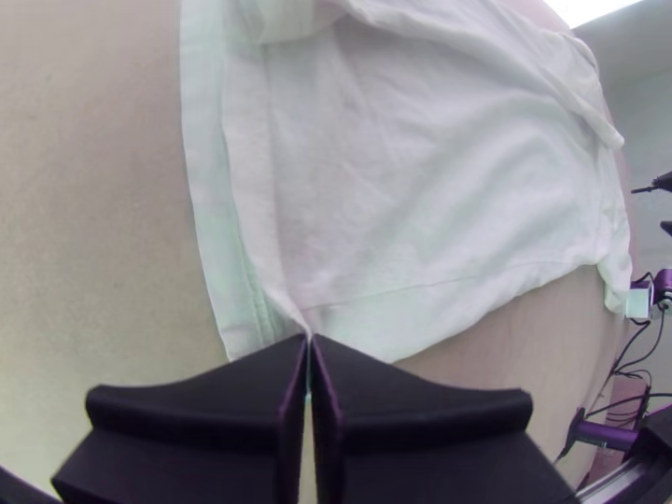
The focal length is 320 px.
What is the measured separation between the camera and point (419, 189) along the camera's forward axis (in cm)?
15.9

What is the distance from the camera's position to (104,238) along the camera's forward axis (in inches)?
3.70

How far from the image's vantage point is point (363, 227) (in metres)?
0.142

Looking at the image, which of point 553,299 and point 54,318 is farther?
point 553,299

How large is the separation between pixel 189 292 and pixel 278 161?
0.063 metres

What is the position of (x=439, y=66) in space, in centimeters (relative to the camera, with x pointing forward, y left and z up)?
(17.9, -7.0, 12.1)

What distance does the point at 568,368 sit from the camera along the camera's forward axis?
0.258m

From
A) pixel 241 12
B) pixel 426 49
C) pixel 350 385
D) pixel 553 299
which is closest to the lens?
pixel 350 385

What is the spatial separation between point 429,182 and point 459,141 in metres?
0.042

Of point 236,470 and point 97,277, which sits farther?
point 97,277

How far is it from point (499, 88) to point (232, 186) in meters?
0.221

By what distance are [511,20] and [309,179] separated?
0.331 m

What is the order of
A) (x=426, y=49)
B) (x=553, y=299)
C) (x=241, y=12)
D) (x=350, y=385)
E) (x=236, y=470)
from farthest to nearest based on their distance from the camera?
(x=553, y=299) > (x=426, y=49) > (x=241, y=12) > (x=350, y=385) > (x=236, y=470)

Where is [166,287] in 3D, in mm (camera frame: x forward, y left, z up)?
(104, 61, -13)

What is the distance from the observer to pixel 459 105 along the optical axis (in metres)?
0.181

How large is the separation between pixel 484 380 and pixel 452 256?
3.44 inches

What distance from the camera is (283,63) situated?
0.132 metres

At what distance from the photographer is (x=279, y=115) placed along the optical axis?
0.423ft

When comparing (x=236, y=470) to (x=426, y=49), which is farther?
(x=426, y=49)

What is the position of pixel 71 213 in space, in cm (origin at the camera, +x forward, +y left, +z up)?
(8.8, 9.6, 1.5)

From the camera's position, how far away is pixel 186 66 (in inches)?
4.36

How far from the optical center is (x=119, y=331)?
9.4 cm

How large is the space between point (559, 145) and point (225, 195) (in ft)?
1.052
